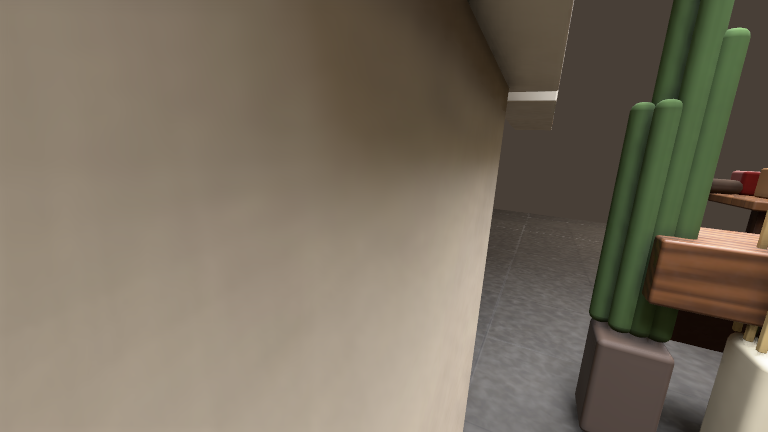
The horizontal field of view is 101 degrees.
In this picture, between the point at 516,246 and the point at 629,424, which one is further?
the point at 516,246

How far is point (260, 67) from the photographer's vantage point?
0.384 ft

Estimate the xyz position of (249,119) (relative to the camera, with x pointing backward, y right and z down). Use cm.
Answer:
(-11.6, -4.9, -3.5)

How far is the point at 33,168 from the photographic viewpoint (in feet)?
0.23

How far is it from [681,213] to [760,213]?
1218 millimetres

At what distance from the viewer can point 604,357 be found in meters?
1.02

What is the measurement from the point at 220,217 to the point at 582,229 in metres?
5.39

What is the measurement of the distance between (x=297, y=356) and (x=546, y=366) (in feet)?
5.28

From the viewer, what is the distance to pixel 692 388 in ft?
4.45

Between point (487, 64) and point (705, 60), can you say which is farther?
point (705, 60)

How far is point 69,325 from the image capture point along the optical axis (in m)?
0.08

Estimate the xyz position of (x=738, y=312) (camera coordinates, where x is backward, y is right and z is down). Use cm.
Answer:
(-86.7, 95.8, 26.1)

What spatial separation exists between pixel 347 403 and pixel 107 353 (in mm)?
171

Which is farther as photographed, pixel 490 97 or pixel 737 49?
pixel 737 49

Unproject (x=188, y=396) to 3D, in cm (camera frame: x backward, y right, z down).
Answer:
(-11.0, -6.7, 6.2)

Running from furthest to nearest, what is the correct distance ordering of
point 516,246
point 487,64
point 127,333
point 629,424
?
point 516,246 > point 629,424 > point 487,64 > point 127,333

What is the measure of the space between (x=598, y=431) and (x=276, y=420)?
1.34m

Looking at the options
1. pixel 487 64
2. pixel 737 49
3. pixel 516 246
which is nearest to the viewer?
pixel 487 64

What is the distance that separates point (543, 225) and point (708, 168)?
161.49 inches

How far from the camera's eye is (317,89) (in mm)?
147

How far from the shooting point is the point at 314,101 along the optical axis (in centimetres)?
14.6

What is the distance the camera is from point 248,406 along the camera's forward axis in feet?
0.45

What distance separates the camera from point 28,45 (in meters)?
0.07
